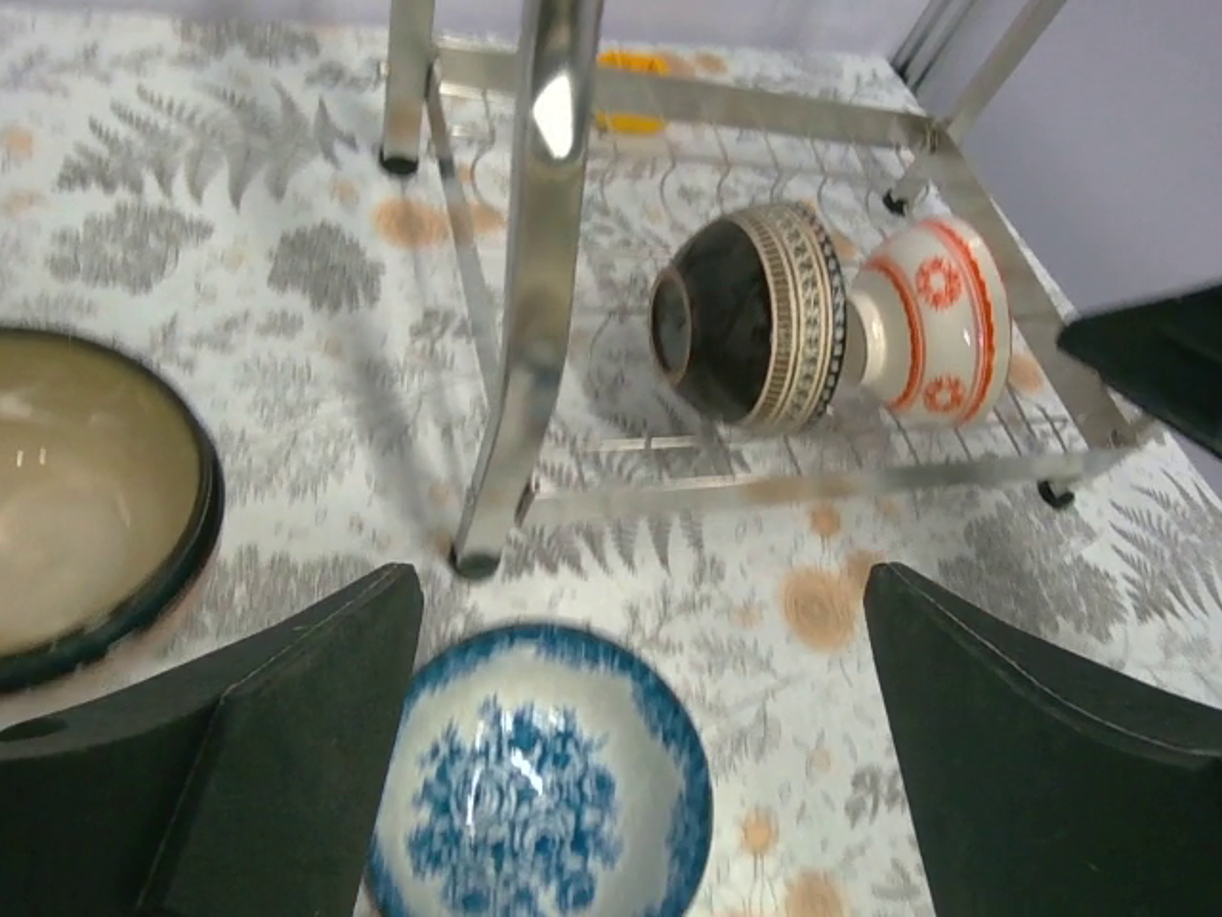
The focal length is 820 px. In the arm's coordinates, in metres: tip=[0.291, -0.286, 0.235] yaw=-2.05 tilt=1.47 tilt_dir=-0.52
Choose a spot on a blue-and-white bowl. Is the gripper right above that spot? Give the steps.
Blue-and-white bowl: pixel (547, 801)
Going straight down, the gripper lands at: (473, 796)
Offset right in the picture ≈ 0.028 m
Offset up in the picture ≈ 0.000 m
Picture right, in the arm's axes = (cos(yaw), sin(yaw)) = (cos(-2.05), sin(-2.05)) = (-0.461, -0.887)
Picture up, in the arm's axes = (-sin(yaw), cos(yaw)) = (0.887, -0.461)
Move = offset right · picture right + offset up · picture up = 0.028 · (-0.461, -0.887) + 0.000 · (0.887, -0.461) = (-0.013, -0.025) m
Goal = tip + move = (0.291, -0.286) + (-0.013, -0.025) = (0.278, -0.311) m
Distance to move = √((-0.013)² + (-0.025)²) = 0.028 m
Lined up (within 0.02 m)? 0.028 ≥ 0.02, so no
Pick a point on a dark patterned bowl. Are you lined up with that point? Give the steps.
Dark patterned bowl: pixel (749, 300)
Going straight down, the gripper lands at: (473, 796)
Offset right in the picture ≈ 0.077 m
Offset up in the picture ≈ 0.186 m
Picture right, in the arm's axes = (cos(yaw), sin(yaw)) = (cos(-2.05), sin(-2.05)) = (-0.461, -0.887)
Picture up, in the arm's axes = (-sin(yaw), cos(yaw)) = (0.887, -0.461)
Move = offset right · picture right + offset up · picture up = 0.077 · (-0.461, -0.887) + 0.186 · (0.887, -0.461) = (0.129, -0.154) m
Goal = tip + move = (0.291, -0.286) + (0.129, -0.154) = (0.420, -0.440) m
Distance to move = √(0.129² + (-0.154)²) = 0.201 m
Lined up (within 0.02 m)? 0.201 ≥ 0.02, so no
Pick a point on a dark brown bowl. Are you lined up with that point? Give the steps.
Dark brown bowl: pixel (35, 507)
Going straight down, the gripper lands at: (473, 796)
Offset right in the picture ≈ -0.171 m
Offset up in the picture ≈ 0.085 m
Picture right, in the arm's axes = (cos(yaw), sin(yaw)) = (cos(-2.05), sin(-2.05)) = (-0.461, -0.887)
Picture up, in the arm's axes = (-sin(yaw), cos(yaw)) = (0.887, -0.461)
Move = offset right · picture right + offset up · picture up = -0.171 · (-0.461, -0.887) + 0.085 · (0.887, -0.461) = (0.154, 0.112) m
Goal = tip + move = (0.291, -0.286) + (0.154, 0.112) = (0.445, -0.174) m
Distance to move = √(0.154² + 0.112²) = 0.190 m
Lined up (within 0.02 m)? 0.190 ≥ 0.02, so no
